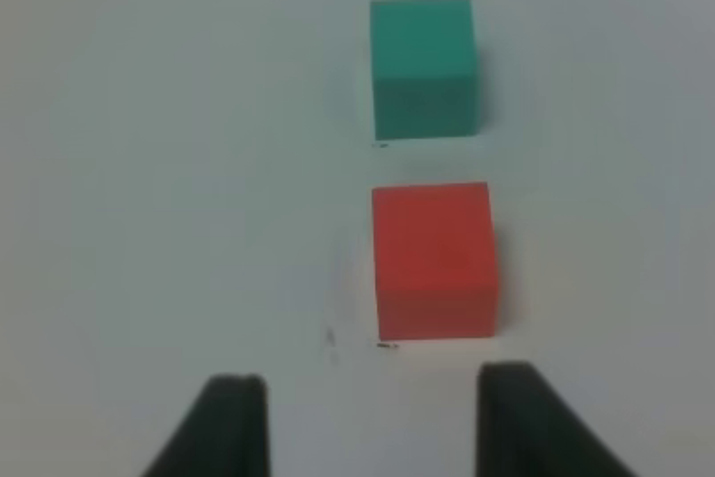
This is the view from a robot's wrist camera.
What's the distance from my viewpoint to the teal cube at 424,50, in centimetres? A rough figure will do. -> Roughly 40 centimetres.
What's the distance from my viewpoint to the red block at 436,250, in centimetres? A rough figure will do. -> Roughly 35 centimetres.
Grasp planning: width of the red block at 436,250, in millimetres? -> Roughly 39 millimetres.
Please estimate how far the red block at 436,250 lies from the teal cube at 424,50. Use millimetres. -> Roughly 85 millimetres.
